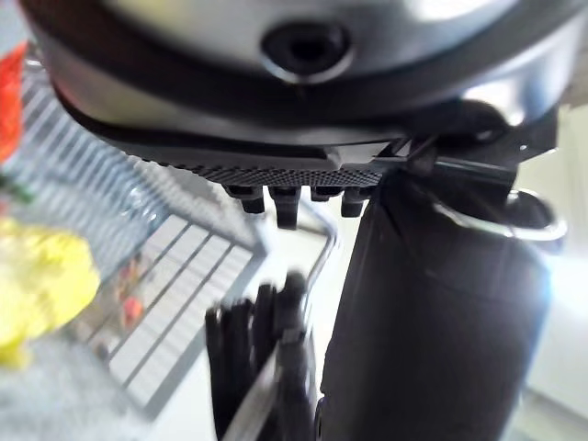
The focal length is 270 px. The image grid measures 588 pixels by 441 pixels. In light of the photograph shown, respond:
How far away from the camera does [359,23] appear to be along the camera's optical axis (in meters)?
0.04

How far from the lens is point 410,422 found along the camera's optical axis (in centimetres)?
8.7

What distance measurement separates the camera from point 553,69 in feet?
0.15

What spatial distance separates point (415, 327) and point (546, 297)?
35mm

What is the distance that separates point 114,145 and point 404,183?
6.9cm

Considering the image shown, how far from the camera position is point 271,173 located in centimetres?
8.2

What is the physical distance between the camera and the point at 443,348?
0.08 metres

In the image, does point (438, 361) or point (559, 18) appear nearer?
point (559, 18)

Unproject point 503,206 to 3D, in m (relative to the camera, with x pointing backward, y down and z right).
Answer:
(-0.060, -0.006, 0.043)

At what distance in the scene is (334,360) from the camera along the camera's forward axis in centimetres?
10.1

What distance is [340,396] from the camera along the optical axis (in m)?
0.10

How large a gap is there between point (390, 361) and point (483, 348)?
1.04 inches

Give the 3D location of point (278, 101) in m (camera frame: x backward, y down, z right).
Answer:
(-0.051, -0.025, -0.005)

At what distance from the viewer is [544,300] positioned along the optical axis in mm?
74

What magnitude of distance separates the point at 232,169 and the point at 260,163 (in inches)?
0.42

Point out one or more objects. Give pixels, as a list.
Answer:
- yellow vegetable (41, 285)
- mesh wall (175, 276)

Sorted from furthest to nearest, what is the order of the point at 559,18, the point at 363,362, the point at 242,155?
the point at 363,362 > the point at 242,155 > the point at 559,18
